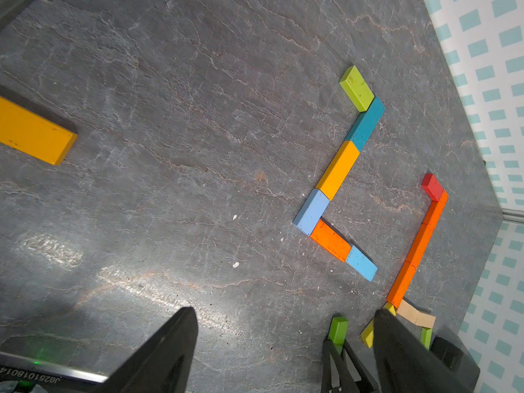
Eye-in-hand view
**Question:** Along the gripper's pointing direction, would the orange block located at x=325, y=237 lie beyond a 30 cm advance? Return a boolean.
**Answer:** False

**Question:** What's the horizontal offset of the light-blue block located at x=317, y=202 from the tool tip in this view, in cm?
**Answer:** right: 5.1

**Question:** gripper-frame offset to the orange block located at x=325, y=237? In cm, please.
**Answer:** right: 6.7, down: 12.4, forward: 21.9

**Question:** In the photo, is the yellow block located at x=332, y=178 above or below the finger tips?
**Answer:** Above

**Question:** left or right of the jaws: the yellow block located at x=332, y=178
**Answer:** right

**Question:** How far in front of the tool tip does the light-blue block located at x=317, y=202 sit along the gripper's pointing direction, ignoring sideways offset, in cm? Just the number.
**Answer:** 22.7

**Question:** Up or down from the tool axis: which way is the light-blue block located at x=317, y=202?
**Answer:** down

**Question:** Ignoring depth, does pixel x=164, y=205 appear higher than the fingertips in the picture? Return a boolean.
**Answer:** True

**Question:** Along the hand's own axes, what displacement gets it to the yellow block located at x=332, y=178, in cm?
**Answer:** right: 7.6, down: 4.5, forward: 25.0

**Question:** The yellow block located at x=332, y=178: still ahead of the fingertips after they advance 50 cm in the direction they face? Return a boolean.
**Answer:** False

